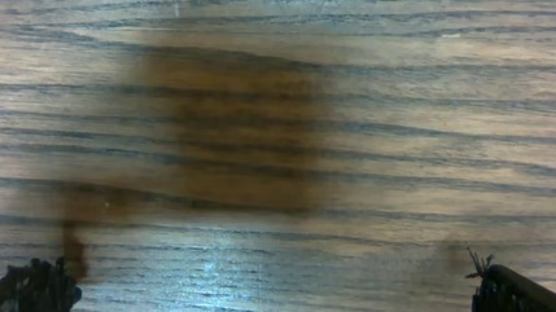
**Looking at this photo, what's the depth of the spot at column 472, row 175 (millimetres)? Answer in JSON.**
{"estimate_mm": 108}

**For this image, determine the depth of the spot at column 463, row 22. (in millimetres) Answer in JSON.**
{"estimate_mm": 99}

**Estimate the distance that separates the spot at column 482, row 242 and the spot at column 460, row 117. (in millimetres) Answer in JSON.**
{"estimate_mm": 34}

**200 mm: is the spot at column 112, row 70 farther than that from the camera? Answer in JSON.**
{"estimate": false}

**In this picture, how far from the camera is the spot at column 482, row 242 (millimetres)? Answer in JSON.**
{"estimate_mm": 112}

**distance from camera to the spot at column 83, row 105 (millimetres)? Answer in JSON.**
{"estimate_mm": 97}

